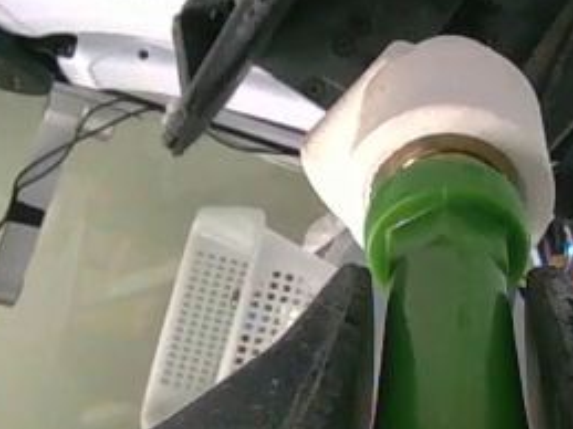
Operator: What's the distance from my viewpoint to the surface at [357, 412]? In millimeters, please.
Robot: 106 mm
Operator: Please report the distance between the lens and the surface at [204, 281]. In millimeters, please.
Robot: 1187 mm
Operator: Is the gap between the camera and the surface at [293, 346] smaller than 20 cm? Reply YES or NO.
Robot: YES
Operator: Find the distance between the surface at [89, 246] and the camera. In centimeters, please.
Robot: 136.7 cm
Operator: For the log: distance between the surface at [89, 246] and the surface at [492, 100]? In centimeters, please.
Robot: 124.4 cm
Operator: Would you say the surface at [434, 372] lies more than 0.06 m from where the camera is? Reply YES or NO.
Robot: YES
